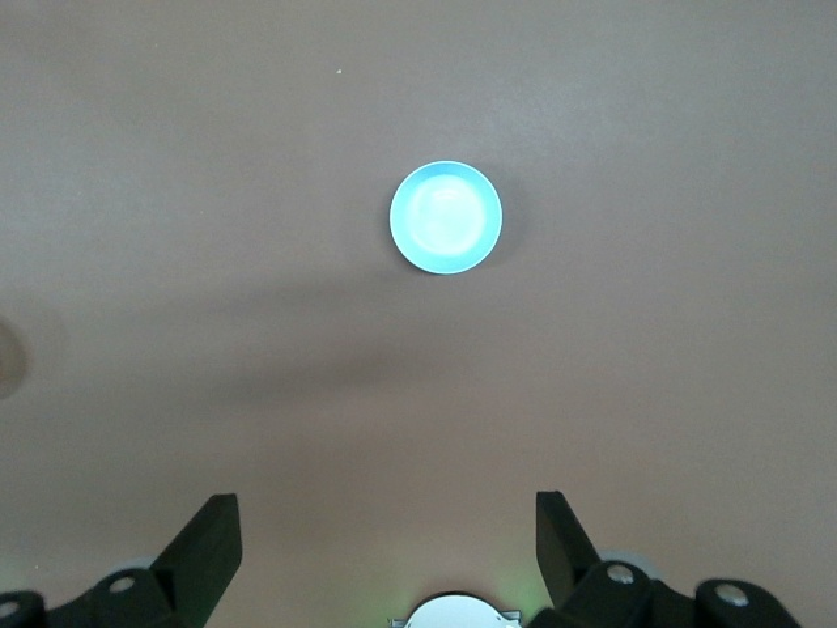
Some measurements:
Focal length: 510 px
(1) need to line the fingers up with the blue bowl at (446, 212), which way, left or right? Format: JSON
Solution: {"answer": "right"}
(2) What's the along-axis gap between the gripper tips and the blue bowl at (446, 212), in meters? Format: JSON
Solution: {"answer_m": 0.428}
